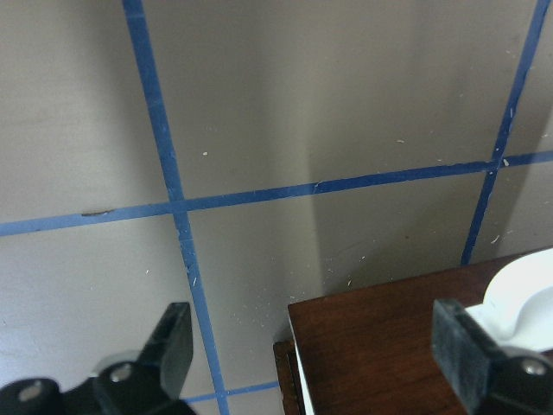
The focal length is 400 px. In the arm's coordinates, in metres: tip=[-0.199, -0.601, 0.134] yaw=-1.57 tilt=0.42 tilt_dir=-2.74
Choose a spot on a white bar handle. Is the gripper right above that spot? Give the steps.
White bar handle: at (527, 295)
Going straight down, the gripper lands at: (268, 155)
Error right in the picture ≈ 0.115 m
Error up in the picture ≈ -0.032 m
Picture right, in the arm's axes = (cos(yaw), sin(yaw)) = (cos(-1.57), sin(-1.57)) = (0.001, -1.000)
Picture up, in the arm's axes = (-sin(yaw), cos(yaw)) = (1.000, 0.001)
Move = error right × picture right + error up × picture up = 0.115 × (0.001, -1.000) + (-0.032) × (1.000, 0.001) = (-0.032, -0.115) m
Goal = tip + move = (-0.199, -0.601) + (-0.032, -0.115) = (-0.231, -0.716) m
Distance to move = √((-0.032)² + (-0.115)²) = 0.119 m
Lined up (within 0.02 m)? 0.119 ≥ 0.02, so no
